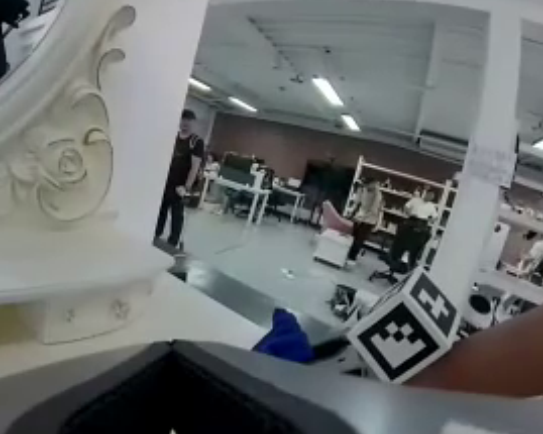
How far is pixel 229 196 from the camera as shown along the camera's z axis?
5101 millimetres

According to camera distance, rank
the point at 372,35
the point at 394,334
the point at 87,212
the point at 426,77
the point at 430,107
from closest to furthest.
the point at 394,334, the point at 87,212, the point at 372,35, the point at 426,77, the point at 430,107

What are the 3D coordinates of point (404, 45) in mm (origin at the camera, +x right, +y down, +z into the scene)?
(1505, -1747, 3048)

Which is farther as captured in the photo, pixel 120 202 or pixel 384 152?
pixel 384 152

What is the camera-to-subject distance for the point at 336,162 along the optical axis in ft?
18.445

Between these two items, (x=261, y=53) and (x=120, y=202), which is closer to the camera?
(x=120, y=202)

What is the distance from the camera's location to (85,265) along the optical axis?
0.297 metres

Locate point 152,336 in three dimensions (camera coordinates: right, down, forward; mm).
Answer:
(-146, 159, 364)

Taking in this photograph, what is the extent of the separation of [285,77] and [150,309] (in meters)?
4.500

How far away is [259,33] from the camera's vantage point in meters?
3.461

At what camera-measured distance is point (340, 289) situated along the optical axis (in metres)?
3.804

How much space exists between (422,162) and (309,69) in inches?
105.44

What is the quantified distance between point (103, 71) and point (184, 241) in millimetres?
3433

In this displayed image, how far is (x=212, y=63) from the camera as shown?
13.221ft

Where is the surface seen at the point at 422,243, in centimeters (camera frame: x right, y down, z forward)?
(225.9, 39.8, 465.5)

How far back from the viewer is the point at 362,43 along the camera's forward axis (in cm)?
325.6

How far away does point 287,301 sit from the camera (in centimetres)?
319.3

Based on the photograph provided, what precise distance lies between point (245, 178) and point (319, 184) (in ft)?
4.545

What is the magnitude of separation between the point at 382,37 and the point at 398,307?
138.12 inches

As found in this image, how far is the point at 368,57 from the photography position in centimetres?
360.4

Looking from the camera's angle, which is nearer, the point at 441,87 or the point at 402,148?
the point at 441,87

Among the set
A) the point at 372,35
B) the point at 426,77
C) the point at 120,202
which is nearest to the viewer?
the point at 120,202

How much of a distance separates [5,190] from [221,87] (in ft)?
14.329
